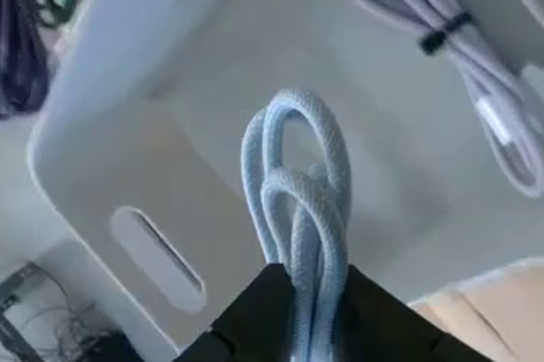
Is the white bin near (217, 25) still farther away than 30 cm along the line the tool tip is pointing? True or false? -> false
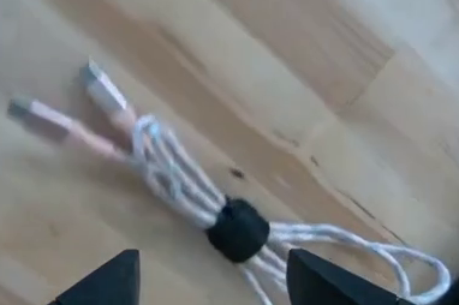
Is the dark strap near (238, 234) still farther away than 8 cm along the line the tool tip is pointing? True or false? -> false
